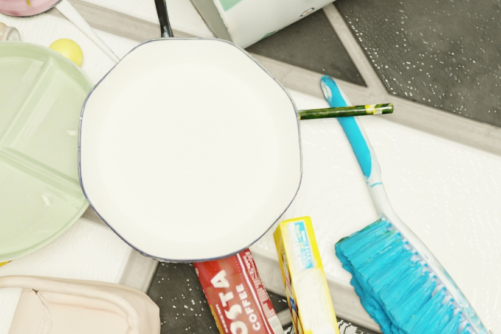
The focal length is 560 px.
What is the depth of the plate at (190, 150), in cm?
51.6
